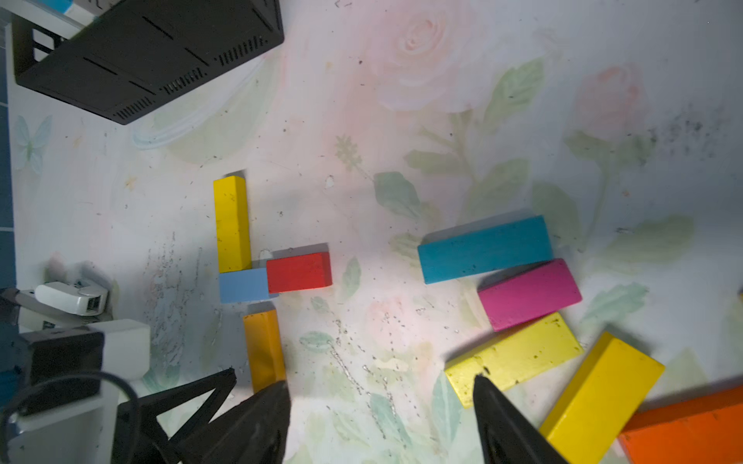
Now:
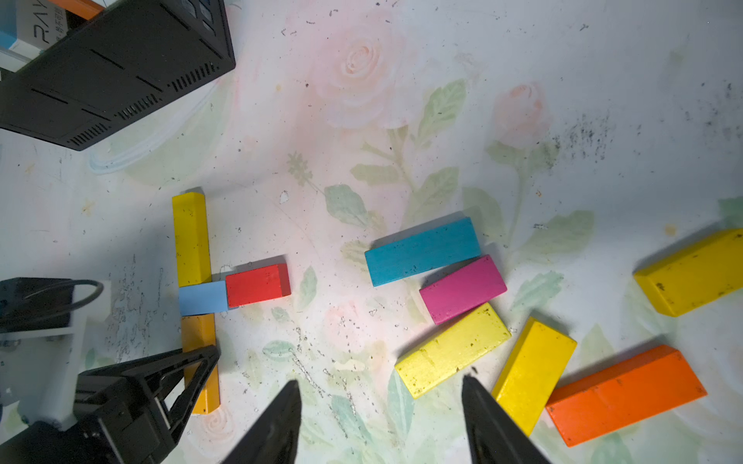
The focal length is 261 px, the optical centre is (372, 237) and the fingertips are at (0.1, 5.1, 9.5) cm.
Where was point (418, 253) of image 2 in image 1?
[478, 251]
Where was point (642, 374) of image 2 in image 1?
out of view
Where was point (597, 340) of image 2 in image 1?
[686, 366]
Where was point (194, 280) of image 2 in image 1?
[235, 267]
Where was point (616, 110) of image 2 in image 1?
[734, 99]
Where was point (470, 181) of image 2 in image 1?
[542, 175]
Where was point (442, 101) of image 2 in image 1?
[514, 83]
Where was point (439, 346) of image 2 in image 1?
[497, 355]
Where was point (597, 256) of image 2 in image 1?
[693, 269]
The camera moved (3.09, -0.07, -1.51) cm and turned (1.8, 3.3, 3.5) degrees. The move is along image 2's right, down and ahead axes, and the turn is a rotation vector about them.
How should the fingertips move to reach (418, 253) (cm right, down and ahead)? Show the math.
Same point in image 1: (478, 251)
Lens distortion: small
Without the rotation = (478, 251) rotated by (-1.8, -3.3, -3.5) degrees = (462, 253)
Parallax in x = 462 - 418 = 44 px
Pixels from centre = 462 - 372 = 90 px
Depth = (focal length * move right - pixels from centre * move ahead) / parallax = (261 * 3.09 - 90 * (-1.51)) / 44 = (806.49 - (-135.9)) / 44 = 942.39 / 44 = 21.4 cm
Right of the camera = (x - centre x) * depth / focal length = (418 - 372) * 21.4 / 261 = 3.8 cm
Down from the camera = (y - centre y) * depth / focal length = (253 - 237) * 21.4 / 261 = 1.3 cm
Offset = (right, down, depth) - fingertips = (3.8, 1.3, 21.4) - (0.1, 5.1, 9.5) = (3.7, -3.8, 11.9) cm
Would the fingertips close on that exact spot? no
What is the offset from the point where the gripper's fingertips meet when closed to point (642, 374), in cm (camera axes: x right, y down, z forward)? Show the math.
Same point in image 1: out of view, so can't triangulate
Estimated depth: about 17.1 cm
Right of the camera: about 17.7 cm
Down from the camera: about 8.4 cm
Offset = (right, down, depth) - fingertips = (17.7, 8.4, 17.1) - (0.1, 5.1, 9.5) = (17.6, 3.3, 7.6) cm
Would the fingertips close on that exact spot? no
